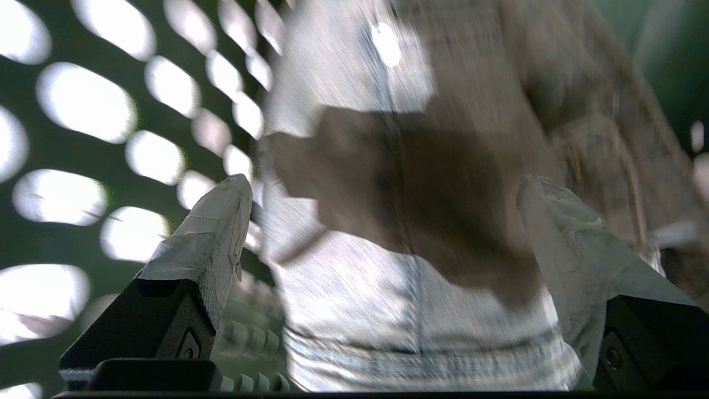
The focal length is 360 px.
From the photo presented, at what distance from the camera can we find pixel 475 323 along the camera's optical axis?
0.149m

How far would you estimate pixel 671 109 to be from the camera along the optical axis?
19.5 centimetres

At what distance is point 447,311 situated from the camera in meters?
0.148

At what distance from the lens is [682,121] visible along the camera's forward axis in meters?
0.195

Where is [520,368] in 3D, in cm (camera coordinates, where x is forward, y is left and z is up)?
(15.1, -6.9, -7.3)

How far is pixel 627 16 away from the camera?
0.608 ft

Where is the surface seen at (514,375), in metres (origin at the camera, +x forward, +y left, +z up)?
(0.150, -0.067, -0.076)

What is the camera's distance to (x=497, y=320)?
0.489 feet

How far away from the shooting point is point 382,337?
0.151m

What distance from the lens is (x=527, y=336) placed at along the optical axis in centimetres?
15.0

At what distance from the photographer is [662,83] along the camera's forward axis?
192mm
